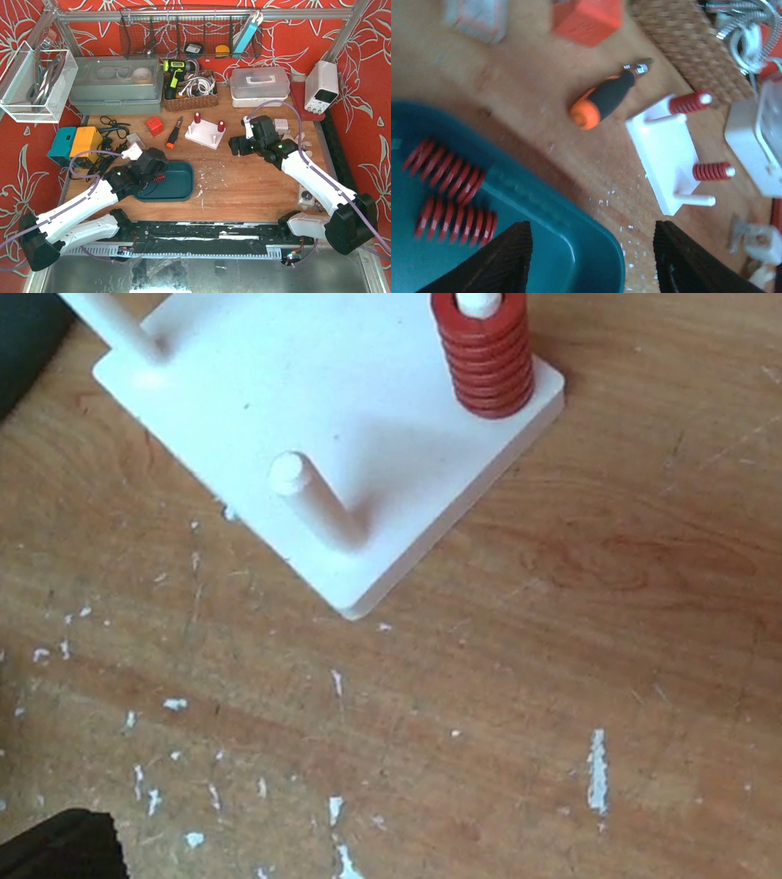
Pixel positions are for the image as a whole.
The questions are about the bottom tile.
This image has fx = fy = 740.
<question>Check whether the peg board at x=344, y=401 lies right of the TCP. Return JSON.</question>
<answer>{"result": false}</answer>
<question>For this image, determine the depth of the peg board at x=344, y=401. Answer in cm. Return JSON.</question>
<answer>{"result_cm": 28}</answer>
